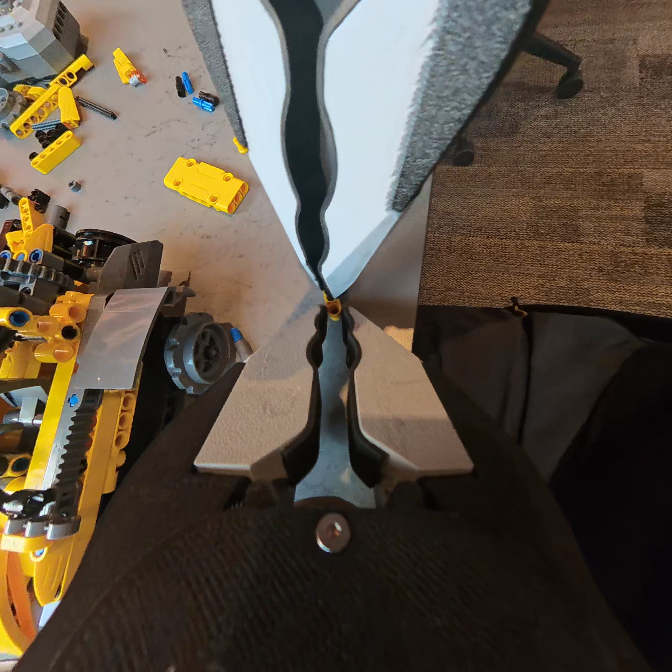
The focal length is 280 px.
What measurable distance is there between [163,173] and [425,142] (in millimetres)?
212

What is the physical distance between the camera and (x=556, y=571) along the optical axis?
49 mm

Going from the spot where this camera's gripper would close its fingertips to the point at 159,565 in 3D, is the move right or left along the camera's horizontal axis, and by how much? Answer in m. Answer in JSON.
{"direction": "left", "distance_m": 0.028}

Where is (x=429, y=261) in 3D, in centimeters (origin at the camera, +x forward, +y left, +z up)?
(86.4, -28.8, 22.9)

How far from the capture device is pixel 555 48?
820 millimetres

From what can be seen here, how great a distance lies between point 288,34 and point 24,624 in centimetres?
21.5

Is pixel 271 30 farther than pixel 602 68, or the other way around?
pixel 602 68

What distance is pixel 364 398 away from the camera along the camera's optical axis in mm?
82

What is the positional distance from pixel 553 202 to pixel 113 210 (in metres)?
1.073

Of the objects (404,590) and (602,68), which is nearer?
(404,590)

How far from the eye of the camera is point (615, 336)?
0.229 m

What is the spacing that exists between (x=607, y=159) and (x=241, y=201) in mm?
1176

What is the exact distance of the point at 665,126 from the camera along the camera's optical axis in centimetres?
83.2

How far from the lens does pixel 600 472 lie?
0.174 metres

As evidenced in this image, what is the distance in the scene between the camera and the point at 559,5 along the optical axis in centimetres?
98.9

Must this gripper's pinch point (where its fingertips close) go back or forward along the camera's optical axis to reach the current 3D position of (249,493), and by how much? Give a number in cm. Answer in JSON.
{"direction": "back", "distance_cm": 9.4}

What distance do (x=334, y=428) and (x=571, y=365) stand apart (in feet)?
0.652

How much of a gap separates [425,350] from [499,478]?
212 millimetres

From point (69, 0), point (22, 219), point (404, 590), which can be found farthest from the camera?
point (69, 0)

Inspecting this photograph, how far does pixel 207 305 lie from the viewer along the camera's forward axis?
17.0 centimetres

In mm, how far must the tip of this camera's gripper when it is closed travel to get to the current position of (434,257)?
806

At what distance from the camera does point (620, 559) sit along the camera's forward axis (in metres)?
0.143

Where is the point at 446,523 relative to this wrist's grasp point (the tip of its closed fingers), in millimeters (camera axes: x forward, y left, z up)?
(-101, -20, -49)

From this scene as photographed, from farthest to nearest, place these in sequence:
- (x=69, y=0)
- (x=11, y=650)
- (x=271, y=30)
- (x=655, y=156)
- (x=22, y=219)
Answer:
(x=655, y=156) → (x=69, y=0) → (x=22, y=219) → (x=11, y=650) → (x=271, y=30)

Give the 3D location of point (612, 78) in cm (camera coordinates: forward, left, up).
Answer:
(89.4, -87.7, 81.8)

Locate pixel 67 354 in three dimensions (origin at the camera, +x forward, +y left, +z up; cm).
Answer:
(10.8, 10.3, -0.7)
